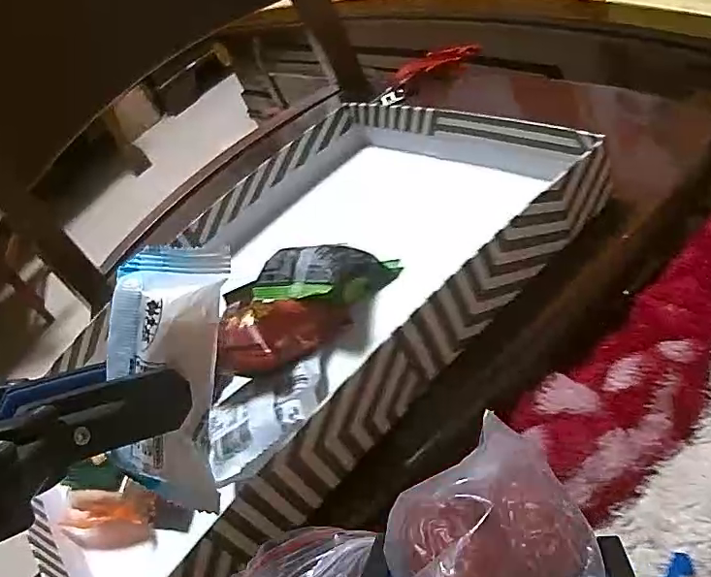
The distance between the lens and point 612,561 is 87 millimetres.
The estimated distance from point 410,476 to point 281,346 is 80 millimetres.
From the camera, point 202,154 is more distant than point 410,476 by 1684 millimetres.
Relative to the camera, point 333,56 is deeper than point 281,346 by 293 millimetres.
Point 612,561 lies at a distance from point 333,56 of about 547 millimetres.
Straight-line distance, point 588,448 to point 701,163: 187 millimetres.
